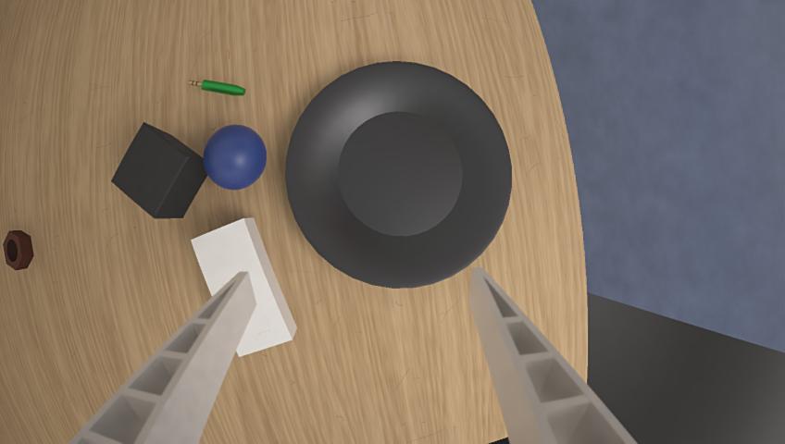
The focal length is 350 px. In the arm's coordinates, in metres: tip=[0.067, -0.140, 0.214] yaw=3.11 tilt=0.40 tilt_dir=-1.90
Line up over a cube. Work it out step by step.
Cube: pixel (160, 173)
Spot straight below the gripper: (351, 249)
Error right in the picture ~ -0.119 m
Error up in the picture ~ 0.051 m
Picture right, in the arm's axes = (cos(yaw), sin(yaw)) = (cos(3.11), sin(3.11)) = (-1.000, 0.032)
Picture up, in the arm's axes = (-sin(yaw), cos(yaw)) = (-0.032, -1.000)
Move = error right * picture right + error up * picture up = -0.119 * (-1.000, 0.032) + 0.051 * (-0.032, -1.000) = (0.117, -0.055) m
Target = tip + move = (0.067, -0.140) + (0.117, -0.055) = (0.184, -0.195) m
Length of the move = sqrt(0.117**2 + (-0.055)**2) = 0.129 m
Lined up before moving (within 0.02 m)? 0.129 >= 0.02, so no
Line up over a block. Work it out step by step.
Block: pixel (252, 256)
Spot straight below the gripper: (351, 249)
Error right in the picture ~ -0.064 m
Error up in the picture ~ -0.002 m
Picture right, in the arm's axes = (cos(yaw), sin(yaw)) = (cos(3.11), sin(3.11)) = (-1.000, 0.032)
Picture up, in the arm's axes = (-sin(yaw), cos(yaw)) = (-0.032, -1.000)
Move = error right * picture right + error up * picture up = -0.064 * (-1.000, 0.032) + (-0.002) * (-0.032, -1.000) = (0.064, 0.000) m
Target = tip + move = (0.067, -0.140) + (0.064, 0.000) = (0.131, -0.140) m
Length of the move = sqrt(0.064**2 + 0.000**2) = 0.064 m
Lined up before moving (within 0.02 m)? 0.064 >= 0.02, so no
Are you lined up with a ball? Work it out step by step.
Ball: pixel (234, 157)
Spot straight below the gripper: (351, 249)
Error right in the picture ~ -0.070 m
Error up in the picture ~ 0.059 m
Picture right, in the arm's axes = (cos(yaw), sin(yaw)) = (cos(3.11), sin(3.11)) = (-1.000, 0.032)
Picture up, in the arm's axes = (-sin(yaw), cos(yaw)) = (-0.032, -1.000)
Move = error right * picture right + error up * picture up = -0.070 * (-1.000, 0.032) + 0.059 * (-0.032, -1.000) = (0.068, -0.061) m
Target = tip + move = (0.067, -0.140) + (0.068, -0.061) = (0.135, -0.201) m
Length of the move = sqrt(0.068**2 + (-0.061)**2) = 0.091 m
Lined up (within 0.02 m)? 0.091 >= 0.02, so no
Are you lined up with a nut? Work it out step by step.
Nut: pixel (23, 250)
Spot straight below the gripper: (351, 249)
Error right in the picture ~ -0.306 m
Error up in the picture ~ 0.000 m
Picture right, in the arm's axes = (cos(yaw), sin(yaw)) = (cos(3.11), sin(3.11)) = (-1.000, 0.032)
Picture up, in the arm's axes = (-sin(yaw), cos(yaw)) = (-0.032, -1.000)
Move = error right * picture right + error up * picture up = -0.306 * (-1.000, 0.032) + 0.000 * (-0.032, -1.000) = (0.306, -0.010) m
Target = tip + move = (0.067, -0.140) + (0.306, -0.010) = (0.373, -0.150) m
Length of the move = sqrt(0.306**2 + (-0.010)**2) = 0.306 m
Lined up (within 0.02 m)? 0.306 >= 0.02, so no
